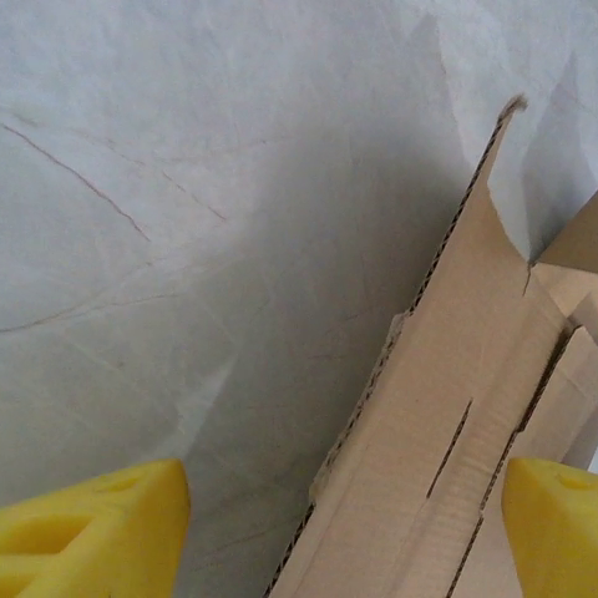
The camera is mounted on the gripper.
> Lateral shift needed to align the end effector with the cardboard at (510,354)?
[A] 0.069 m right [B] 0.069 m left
[A] 0.069 m right
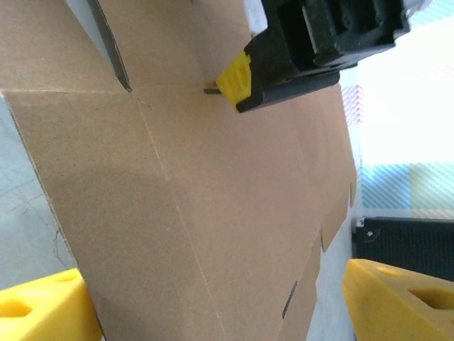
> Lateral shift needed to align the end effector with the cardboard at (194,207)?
0.019 m left
